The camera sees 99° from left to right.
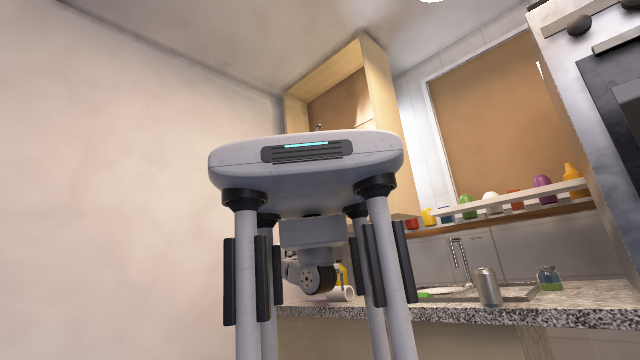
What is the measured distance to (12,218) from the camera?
116.7 centimetres

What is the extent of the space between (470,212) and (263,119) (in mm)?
1728

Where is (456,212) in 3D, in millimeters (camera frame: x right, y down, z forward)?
(826, 197, 1675)

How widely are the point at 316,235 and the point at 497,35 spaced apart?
2047 millimetres

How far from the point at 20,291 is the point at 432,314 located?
1.632 m

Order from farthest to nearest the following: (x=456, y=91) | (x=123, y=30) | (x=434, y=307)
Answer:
(x=456, y=91)
(x=123, y=30)
(x=434, y=307)

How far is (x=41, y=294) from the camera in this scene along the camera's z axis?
3.821 feet

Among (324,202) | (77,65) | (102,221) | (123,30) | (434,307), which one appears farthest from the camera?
(123,30)

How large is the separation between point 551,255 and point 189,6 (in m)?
2.528

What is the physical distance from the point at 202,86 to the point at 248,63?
1.263 feet

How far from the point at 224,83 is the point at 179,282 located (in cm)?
148.3

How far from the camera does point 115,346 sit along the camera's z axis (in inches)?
50.59

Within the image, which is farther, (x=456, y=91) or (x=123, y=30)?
(x=456, y=91)

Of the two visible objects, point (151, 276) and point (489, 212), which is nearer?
point (151, 276)

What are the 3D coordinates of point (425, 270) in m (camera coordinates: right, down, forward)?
(0.773, 0.663, 2.029)

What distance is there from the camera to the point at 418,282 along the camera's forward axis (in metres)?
2.051

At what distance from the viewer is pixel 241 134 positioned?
216.7cm

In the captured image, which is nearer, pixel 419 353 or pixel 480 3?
pixel 419 353

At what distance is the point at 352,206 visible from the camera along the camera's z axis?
0.852m

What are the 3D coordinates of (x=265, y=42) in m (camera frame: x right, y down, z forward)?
(-0.382, -0.964, 1.941)

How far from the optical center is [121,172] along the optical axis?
59.20 inches

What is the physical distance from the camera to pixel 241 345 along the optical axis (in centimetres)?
52.3

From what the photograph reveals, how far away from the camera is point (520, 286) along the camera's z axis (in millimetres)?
1276
